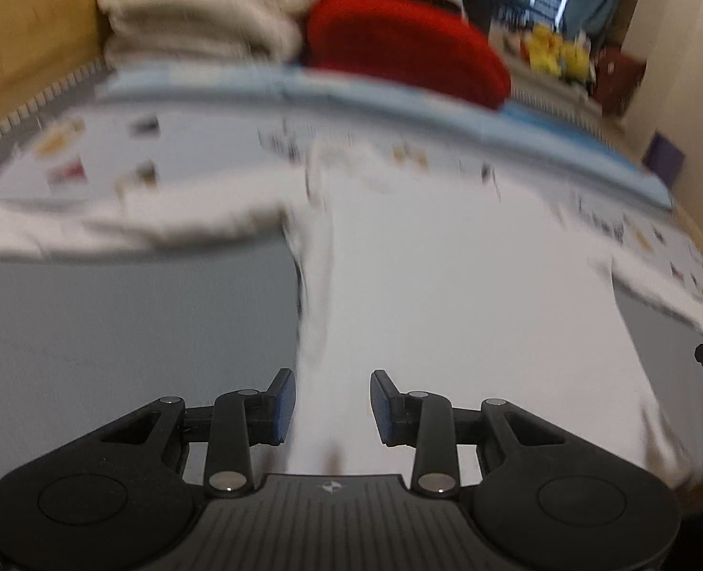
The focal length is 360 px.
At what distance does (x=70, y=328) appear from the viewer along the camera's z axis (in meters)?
0.247

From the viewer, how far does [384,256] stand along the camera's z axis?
374 millimetres

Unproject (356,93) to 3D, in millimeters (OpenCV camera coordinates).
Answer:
(15, -422, 698)

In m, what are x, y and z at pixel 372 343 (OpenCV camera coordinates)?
(0.018, 0.050, 0.303)

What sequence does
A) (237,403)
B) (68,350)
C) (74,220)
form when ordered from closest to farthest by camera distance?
(237,403) < (68,350) < (74,220)

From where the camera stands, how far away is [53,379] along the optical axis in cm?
20.1

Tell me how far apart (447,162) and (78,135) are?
68.3 centimetres

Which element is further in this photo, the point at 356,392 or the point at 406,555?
the point at 356,392

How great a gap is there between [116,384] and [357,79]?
32.28 inches

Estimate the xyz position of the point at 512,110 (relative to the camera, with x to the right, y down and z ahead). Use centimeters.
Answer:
(53.7, -57.9, 98.7)

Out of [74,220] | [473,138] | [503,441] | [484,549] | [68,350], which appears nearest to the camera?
[484,549]

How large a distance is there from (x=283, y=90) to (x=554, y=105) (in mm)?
1293

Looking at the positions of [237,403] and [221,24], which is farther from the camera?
[221,24]

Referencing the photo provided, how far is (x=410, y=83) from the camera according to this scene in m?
0.804

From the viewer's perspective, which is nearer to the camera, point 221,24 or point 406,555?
point 406,555

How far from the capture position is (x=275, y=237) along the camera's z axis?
385mm

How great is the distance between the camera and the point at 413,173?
0.540 metres

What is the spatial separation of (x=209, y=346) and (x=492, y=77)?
0.920 meters

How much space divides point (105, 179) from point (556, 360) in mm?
614

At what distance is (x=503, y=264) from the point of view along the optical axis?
16.35 inches

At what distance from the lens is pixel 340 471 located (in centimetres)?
21.8

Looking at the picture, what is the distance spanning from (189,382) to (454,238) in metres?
0.339

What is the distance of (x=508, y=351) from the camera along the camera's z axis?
12.85 inches
